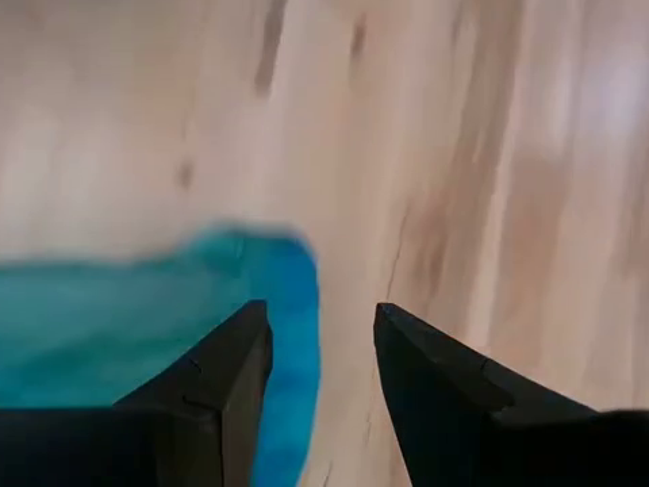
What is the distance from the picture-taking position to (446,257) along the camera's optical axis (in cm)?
30.4

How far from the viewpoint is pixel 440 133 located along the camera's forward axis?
0.308 m

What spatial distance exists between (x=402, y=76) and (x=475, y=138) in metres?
0.068

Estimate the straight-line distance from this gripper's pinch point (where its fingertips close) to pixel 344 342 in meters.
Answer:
0.172

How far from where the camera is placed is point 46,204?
0.737 feet

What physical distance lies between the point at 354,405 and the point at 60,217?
206 millimetres

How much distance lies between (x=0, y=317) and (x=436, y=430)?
0.630ft

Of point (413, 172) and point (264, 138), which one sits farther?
point (413, 172)

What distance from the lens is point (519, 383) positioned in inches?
2.68

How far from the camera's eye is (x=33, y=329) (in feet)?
0.605

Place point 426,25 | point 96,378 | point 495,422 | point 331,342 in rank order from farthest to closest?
point 426,25, point 331,342, point 96,378, point 495,422

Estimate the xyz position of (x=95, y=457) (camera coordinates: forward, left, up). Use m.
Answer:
(0.034, 0.019, -0.017)

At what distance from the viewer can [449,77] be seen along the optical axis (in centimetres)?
31.3

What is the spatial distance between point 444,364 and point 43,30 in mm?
271

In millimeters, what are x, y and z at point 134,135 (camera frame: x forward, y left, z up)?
(242, 108, 61)

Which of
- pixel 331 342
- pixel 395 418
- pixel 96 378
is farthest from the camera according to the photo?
pixel 331 342

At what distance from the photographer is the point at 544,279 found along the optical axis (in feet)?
1.084

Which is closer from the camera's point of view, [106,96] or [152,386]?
[152,386]

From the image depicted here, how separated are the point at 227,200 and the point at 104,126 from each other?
80mm

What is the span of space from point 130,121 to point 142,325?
0.119 m

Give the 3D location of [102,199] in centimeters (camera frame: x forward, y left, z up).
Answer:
(23.4, 12.4, 2.4)

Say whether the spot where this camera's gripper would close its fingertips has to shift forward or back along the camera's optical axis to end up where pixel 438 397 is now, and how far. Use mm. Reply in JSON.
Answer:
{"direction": "back", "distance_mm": 35}

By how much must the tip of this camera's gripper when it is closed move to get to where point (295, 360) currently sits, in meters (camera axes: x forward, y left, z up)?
(0.109, 0.016, -0.039)

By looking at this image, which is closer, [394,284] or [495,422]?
[495,422]

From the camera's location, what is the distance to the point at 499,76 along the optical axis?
328 millimetres

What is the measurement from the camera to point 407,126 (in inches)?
11.82

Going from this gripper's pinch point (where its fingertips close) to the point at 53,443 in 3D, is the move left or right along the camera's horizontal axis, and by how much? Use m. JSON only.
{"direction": "left", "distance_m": 0.023}
